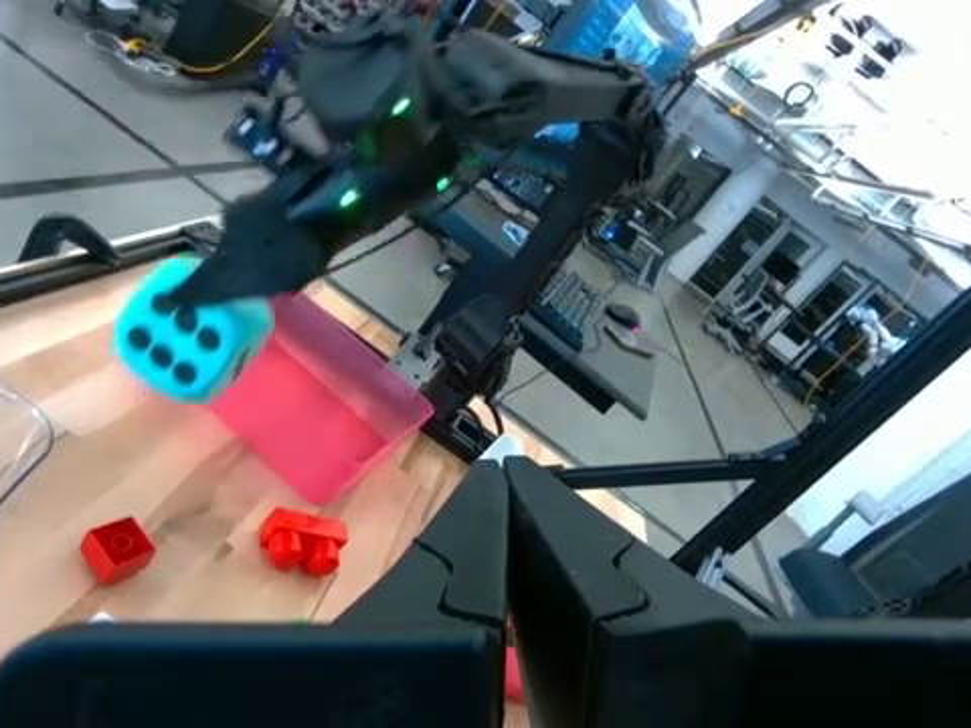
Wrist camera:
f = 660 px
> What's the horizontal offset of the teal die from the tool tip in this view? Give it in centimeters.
18.3cm to the left
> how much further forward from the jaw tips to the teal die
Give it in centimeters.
around 32.2cm
